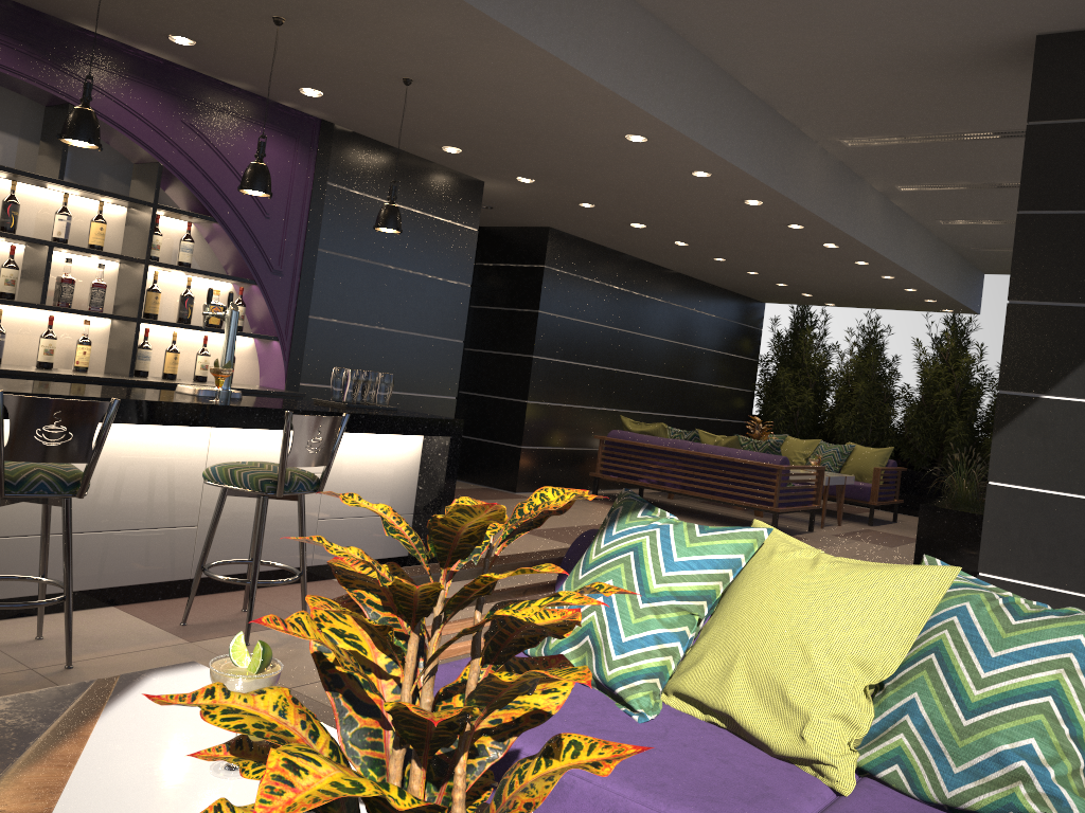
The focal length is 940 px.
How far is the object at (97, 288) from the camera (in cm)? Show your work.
Endpoints: (102, 263), (95, 312)
Real size: about 28.4 cm
Size in pixels = sqrt((102 - 95)^2 + (312 - 263)^2) = 49 px
Depth = focal length * real size / size in pixels = 940 * 28.4 / 49 = 544.8 cm
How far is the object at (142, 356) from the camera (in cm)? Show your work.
Endpoints: (147, 328), (140, 377)
Real size: about 30.0 cm
Size in pixels = sqrt((147 - 140)^2 + (377 - 328)^2) = 49 px
Depth = focal length * real size / size in pixels = 940 * 30.0 / 49 = 575.5 cm
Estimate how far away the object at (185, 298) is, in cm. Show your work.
Endpoints: (189, 277), (184, 324)
Real size: about 29.8 cm
Size in pixels = sqrt((189 - 184)^2 + (324 - 277)^2) = 47 px
Depth = focal length * real size / size in pixels = 940 * 29.8 / 47 = 596.0 cm
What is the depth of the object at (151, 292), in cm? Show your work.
Endpoints: (157, 271), (150, 319)
Real size: about 29.2 cm
Size in pixels = sqrt((157 - 150)^2 + (319 - 271)^2) = 49 px
Depth = focal length * real size / size in pixels = 940 * 29.2 / 49 = 560.2 cm
